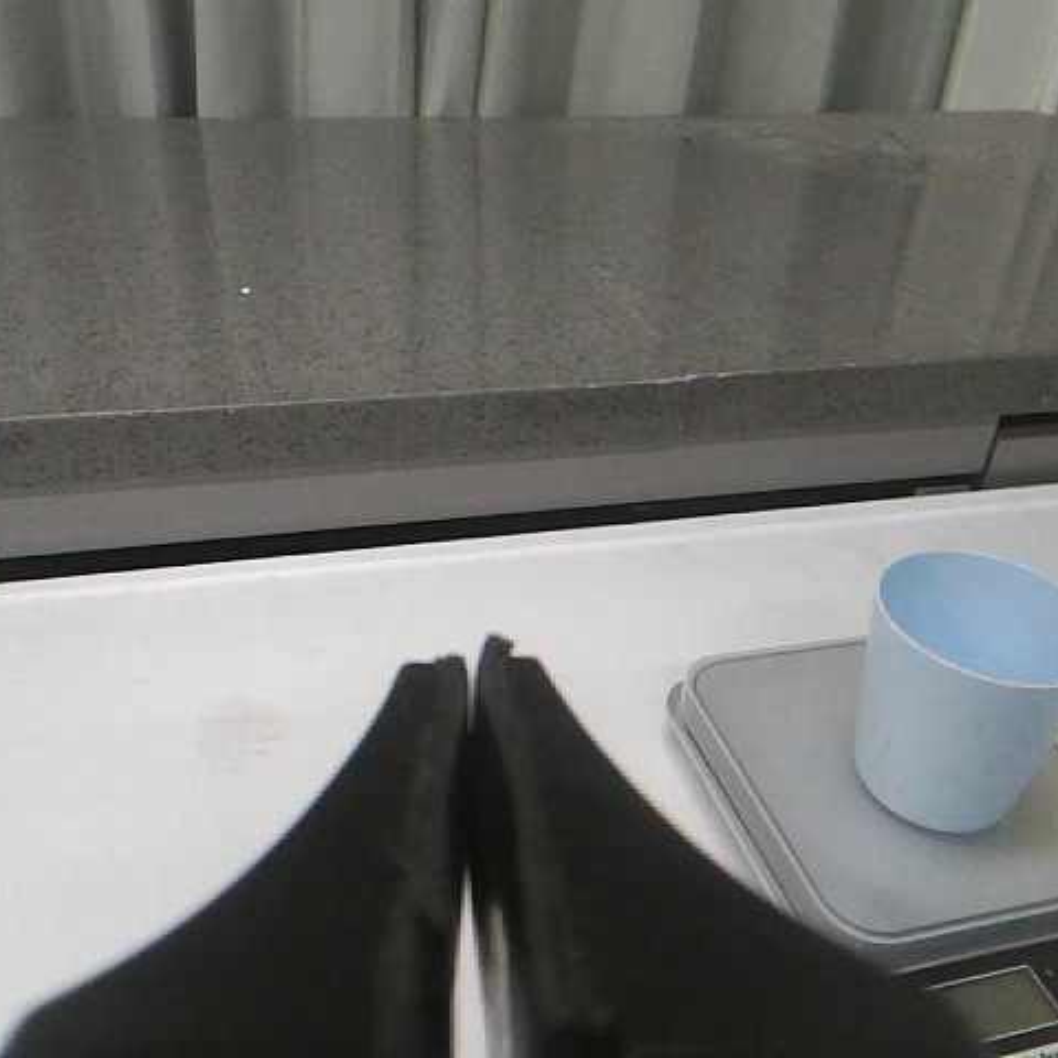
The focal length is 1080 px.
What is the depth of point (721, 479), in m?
0.64
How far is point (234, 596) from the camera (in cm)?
56.1
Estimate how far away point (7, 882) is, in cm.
40.9
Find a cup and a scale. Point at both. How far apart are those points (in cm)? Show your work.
Cup: at (975, 737), depth ~ 36.2 cm
Scale: at (1028, 920), depth ~ 37.0 cm
Difference across the image ~ 6.8 cm
Depth difference = 37.0 - 36.2 = 0.8 cm
Total distance = sqrt(difference across the image**2 + depth difference**2) = sqrt(6.8**2 + 0.8**2) = 6.8 cm
